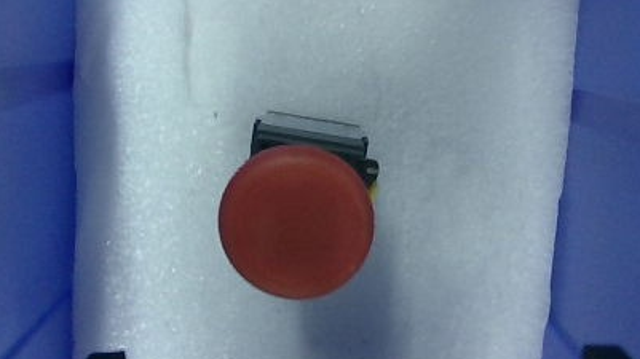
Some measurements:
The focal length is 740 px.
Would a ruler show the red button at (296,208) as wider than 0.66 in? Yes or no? yes
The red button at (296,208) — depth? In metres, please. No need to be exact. approximately 0.18 m
